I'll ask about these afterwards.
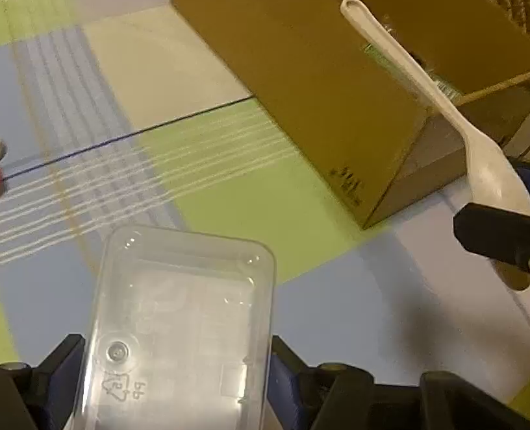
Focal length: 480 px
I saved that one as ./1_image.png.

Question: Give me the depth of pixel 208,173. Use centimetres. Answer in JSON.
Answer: {"value_cm": 38.4}

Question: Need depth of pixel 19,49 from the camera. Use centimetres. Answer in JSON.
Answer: {"value_cm": 42.7}

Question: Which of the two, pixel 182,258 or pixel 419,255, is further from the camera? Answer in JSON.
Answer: {"value": "pixel 419,255"}

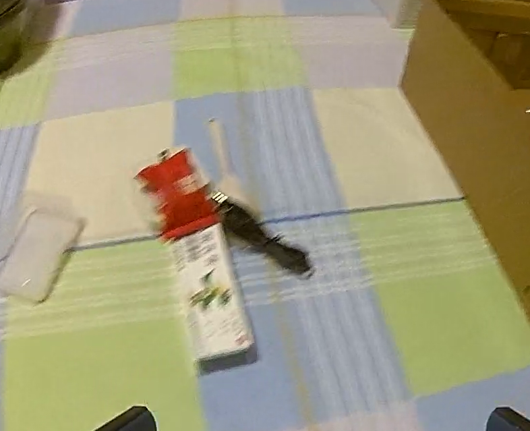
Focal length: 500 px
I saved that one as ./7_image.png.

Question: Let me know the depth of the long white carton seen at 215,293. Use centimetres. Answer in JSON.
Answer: {"value_cm": 34.6}

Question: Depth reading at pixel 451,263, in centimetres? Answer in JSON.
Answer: {"value_cm": 40.2}

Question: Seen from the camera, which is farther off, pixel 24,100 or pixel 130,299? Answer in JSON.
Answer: {"value": "pixel 24,100"}

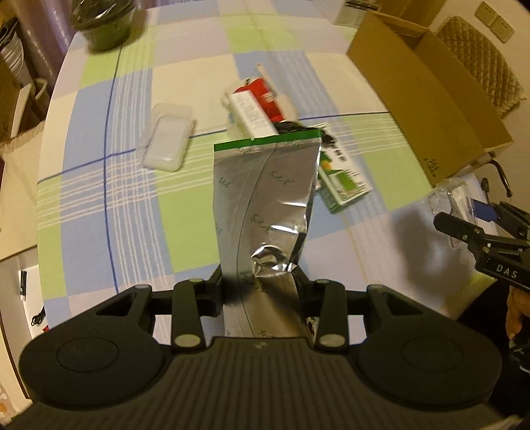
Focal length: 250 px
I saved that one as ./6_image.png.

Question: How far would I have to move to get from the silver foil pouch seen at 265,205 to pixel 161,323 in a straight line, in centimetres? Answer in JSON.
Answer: {"value_cm": 19.8}

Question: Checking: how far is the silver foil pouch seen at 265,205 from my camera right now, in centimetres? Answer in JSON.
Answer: {"value_cm": 12.6}

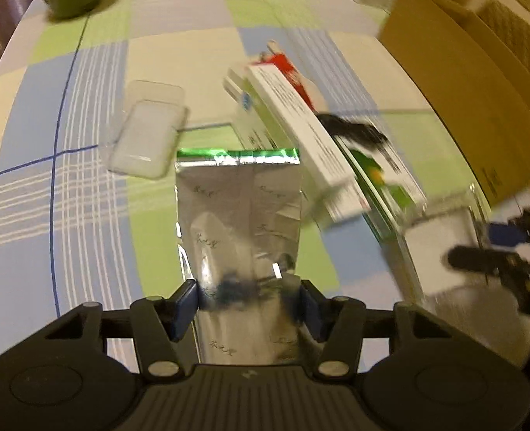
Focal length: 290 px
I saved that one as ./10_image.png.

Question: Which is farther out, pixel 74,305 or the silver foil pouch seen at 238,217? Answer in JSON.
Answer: {"value": "pixel 74,305"}

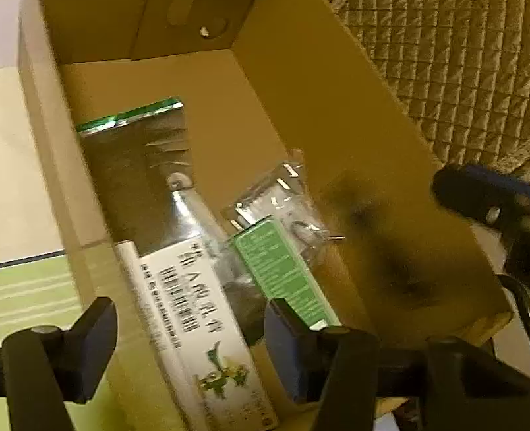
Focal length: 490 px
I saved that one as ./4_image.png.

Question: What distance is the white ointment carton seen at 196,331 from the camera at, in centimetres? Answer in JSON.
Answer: {"value_cm": 26.5}

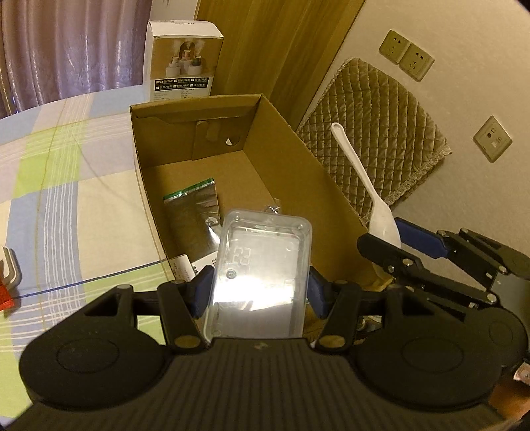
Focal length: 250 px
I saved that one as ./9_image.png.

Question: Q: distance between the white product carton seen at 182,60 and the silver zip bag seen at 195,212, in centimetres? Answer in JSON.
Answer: {"value_cm": 29.0}

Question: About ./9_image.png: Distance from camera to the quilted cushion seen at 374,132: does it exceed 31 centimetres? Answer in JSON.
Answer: {"value": true}

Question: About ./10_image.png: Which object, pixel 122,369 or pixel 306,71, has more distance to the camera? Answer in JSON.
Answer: {"value": "pixel 306,71"}

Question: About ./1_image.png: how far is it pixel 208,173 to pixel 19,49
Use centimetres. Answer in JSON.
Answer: {"value_cm": 24.4}

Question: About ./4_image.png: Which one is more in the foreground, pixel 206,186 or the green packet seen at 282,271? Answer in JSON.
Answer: {"value": "green packet seen at 282,271"}

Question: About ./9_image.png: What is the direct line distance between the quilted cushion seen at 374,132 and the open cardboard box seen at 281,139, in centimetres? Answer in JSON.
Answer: {"value_cm": 40.6}

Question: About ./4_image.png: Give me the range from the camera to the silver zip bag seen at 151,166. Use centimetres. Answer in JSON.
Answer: {"value_cm": 31.0}

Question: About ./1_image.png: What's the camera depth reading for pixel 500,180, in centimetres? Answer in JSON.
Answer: {"value_cm": 17.1}

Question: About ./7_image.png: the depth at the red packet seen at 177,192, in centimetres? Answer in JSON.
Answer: {"value_cm": 37.8}

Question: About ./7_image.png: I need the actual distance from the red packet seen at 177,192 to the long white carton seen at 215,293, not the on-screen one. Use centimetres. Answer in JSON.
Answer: {"value_cm": 8.4}

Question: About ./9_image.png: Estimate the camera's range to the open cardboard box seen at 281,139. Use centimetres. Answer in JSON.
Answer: {"value_cm": 36.2}

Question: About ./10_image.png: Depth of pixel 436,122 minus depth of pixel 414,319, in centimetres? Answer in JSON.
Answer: {"value_cm": 26.6}

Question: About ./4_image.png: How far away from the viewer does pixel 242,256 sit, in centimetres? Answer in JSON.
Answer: {"value_cm": 29.0}

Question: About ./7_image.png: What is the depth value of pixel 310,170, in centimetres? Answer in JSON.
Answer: {"value_cm": 46.1}

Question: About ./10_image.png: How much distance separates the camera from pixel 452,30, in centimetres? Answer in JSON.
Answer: {"value_cm": 26.8}

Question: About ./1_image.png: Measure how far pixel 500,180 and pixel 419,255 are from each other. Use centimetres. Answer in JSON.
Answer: {"value_cm": 21.6}

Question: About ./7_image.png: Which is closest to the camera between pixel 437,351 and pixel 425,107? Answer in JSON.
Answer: {"value": "pixel 437,351"}

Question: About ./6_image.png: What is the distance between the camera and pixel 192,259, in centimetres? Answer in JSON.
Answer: {"value_cm": 26.3}

